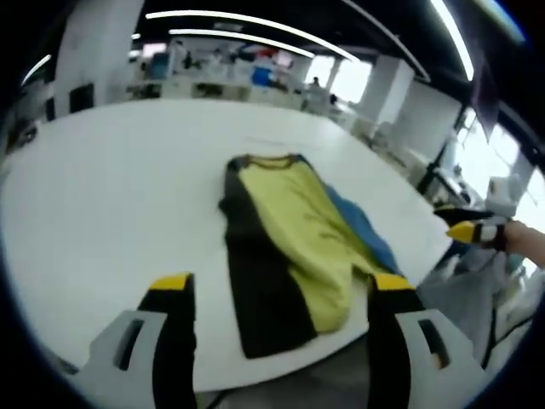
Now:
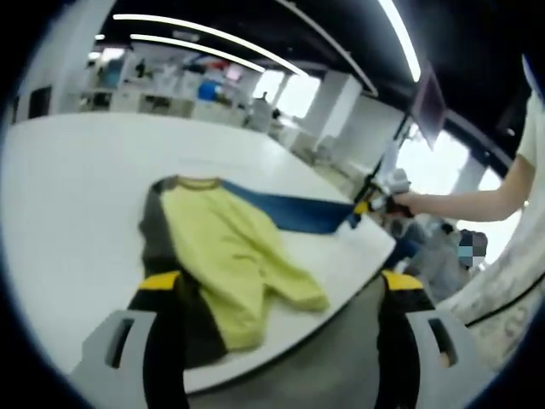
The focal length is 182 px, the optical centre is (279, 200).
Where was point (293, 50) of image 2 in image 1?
[341, 34]
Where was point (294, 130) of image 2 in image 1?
[351, 116]
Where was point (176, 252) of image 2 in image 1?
[265, 230]
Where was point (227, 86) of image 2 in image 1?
[280, 72]
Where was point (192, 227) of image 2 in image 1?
[277, 205]
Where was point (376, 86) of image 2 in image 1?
[429, 72]
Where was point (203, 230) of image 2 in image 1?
[287, 208]
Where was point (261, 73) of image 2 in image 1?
[311, 59]
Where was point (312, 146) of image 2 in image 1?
[369, 133]
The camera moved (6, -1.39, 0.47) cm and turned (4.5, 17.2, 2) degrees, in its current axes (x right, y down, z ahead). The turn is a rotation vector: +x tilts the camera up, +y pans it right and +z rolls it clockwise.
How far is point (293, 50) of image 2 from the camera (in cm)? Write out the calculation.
In image 1: (341, 34)
Lens distortion: too large to triangulate
Estimated depth ≈ 357.5 cm
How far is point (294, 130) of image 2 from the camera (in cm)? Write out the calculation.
In image 1: (351, 116)
Lens distortion: too large to triangulate
Estimated depth ≈ 309.9 cm
